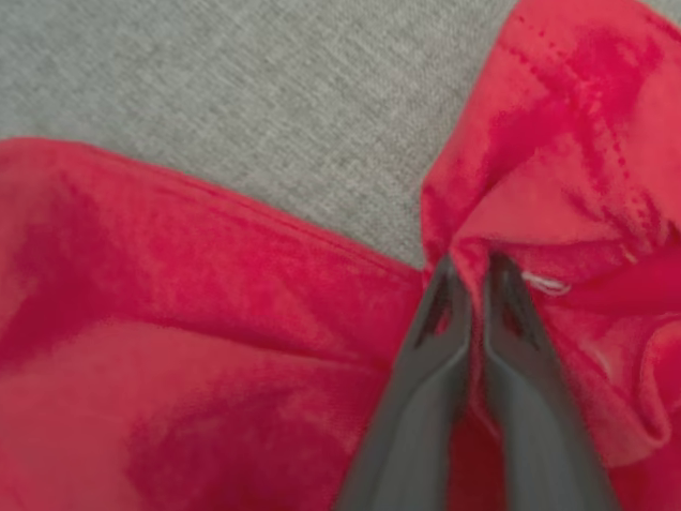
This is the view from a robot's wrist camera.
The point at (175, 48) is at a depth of 104 mm.
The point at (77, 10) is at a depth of 109 mm.
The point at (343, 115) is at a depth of 97 mm.
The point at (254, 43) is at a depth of 101 mm.
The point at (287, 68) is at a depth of 100 mm.
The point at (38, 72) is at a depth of 110 mm.
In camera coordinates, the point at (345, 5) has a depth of 98 mm.
